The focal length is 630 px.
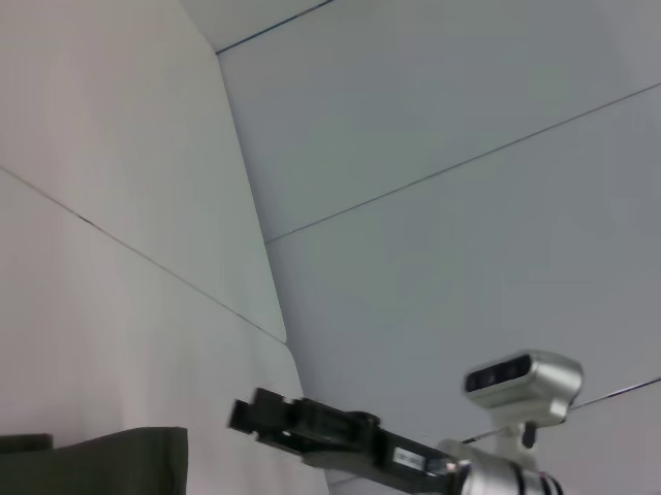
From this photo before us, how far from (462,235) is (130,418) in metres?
0.584

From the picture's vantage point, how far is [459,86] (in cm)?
97.0

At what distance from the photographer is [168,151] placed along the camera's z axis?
0.722 metres

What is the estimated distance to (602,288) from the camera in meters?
0.828

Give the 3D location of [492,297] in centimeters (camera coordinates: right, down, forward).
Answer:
(23.1, 6.3, 86.6)

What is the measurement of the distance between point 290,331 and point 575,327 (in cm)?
39.3

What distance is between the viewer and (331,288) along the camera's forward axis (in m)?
0.939

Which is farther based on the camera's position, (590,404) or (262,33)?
(262,33)

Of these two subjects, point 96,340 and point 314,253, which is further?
point 314,253

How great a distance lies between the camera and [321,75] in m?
1.046

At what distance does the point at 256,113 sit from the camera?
3.490 feet

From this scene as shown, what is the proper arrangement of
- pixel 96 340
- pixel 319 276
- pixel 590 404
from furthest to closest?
pixel 319 276 → pixel 590 404 → pixel 96 340

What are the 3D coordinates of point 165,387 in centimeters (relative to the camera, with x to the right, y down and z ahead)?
(-12.8, 11.0, 51.2)

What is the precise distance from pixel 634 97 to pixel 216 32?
2.174 ft

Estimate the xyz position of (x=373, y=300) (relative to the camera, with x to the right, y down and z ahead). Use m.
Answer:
(0.073, 0.072, 0.915)

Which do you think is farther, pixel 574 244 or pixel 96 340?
pixel 574 244

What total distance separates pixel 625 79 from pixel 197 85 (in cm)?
61.4

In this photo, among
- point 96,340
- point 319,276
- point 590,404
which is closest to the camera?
point 96,340

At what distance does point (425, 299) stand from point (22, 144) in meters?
0.589

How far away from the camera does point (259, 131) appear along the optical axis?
3.456ft

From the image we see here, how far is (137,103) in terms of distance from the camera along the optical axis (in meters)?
0.686

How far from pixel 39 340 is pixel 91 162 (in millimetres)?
200

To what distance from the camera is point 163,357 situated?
1.730 ft
